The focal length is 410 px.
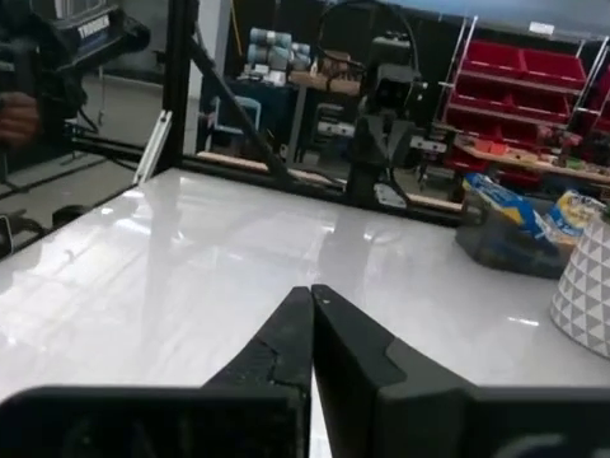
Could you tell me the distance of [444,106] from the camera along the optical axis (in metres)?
3.94

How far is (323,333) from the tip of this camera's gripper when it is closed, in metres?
0.02

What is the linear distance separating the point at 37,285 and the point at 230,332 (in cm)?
18.0

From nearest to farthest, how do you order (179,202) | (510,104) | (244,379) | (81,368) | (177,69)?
(244,379) → (81,368) → (179,202) → (177,69) → (510,104)

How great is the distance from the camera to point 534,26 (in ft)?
13.66

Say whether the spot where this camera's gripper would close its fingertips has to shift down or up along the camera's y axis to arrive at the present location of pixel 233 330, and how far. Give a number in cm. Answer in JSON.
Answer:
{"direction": "down", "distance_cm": 7.0}

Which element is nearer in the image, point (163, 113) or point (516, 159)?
point (163, 113)

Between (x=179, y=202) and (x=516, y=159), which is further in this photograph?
(x=516, y=159)

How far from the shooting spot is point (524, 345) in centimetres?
44.0

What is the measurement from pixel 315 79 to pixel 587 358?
2.58 m

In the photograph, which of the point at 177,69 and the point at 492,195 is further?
the point at 177,69

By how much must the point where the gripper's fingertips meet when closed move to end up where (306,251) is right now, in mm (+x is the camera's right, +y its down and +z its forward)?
(1, 10, 431)

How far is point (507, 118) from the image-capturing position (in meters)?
3.72

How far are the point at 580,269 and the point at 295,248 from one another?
31.5 centimetres

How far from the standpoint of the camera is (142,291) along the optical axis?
1.234ft

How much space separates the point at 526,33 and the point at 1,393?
4.91 m

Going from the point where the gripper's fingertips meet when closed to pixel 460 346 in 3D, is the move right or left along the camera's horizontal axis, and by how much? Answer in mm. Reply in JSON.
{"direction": "right", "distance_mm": 149}

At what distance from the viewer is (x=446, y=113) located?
155.23 inches

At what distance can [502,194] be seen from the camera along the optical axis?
606mm

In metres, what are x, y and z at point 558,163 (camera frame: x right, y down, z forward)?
(1.755, -0.456, 3.021)

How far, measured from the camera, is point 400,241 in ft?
2.12

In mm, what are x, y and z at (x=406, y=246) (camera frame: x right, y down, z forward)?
(148, 26, 627)

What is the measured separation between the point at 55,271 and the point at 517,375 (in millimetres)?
442

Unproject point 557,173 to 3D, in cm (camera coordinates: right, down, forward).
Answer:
(167.9, -37.0, 290.3)

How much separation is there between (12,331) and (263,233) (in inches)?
12.85

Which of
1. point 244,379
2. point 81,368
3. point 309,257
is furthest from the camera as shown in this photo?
point 309,257

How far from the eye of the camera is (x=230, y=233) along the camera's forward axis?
1.773 ft
